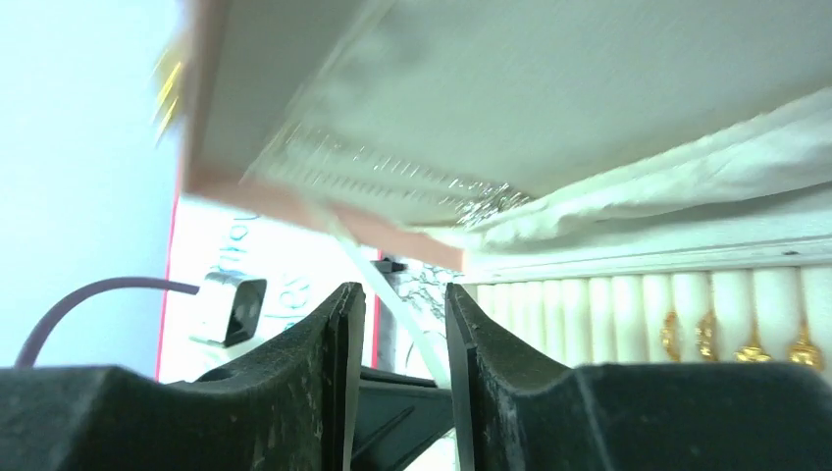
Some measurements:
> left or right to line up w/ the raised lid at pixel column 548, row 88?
right
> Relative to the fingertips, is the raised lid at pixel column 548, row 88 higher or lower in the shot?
higher
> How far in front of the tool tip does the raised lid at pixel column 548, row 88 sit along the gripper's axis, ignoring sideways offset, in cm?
2 centimeters
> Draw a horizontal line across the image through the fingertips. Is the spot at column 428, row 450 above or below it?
below
